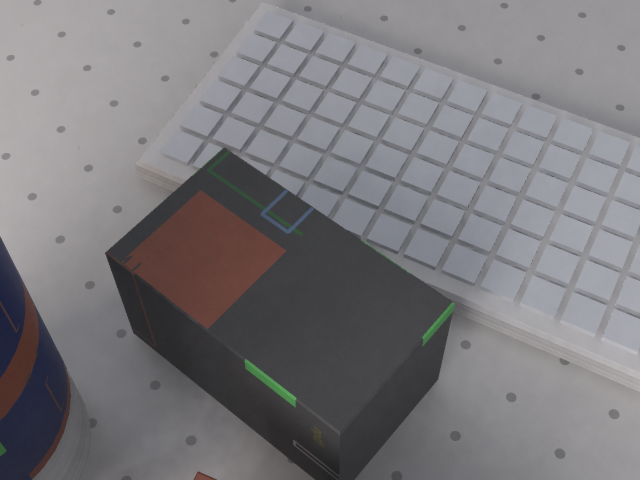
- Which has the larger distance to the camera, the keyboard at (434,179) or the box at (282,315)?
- The keyboard is further away.
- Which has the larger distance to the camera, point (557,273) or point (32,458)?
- Point (557,273) is further away.
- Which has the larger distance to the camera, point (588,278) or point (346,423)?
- Point (588,278) is further away.
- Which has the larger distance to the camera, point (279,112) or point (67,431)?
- Point (279,112) is further away.
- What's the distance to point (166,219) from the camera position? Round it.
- Maybe 40 cm.
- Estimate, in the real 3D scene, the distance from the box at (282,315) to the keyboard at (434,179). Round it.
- Best guess: 14 cm.
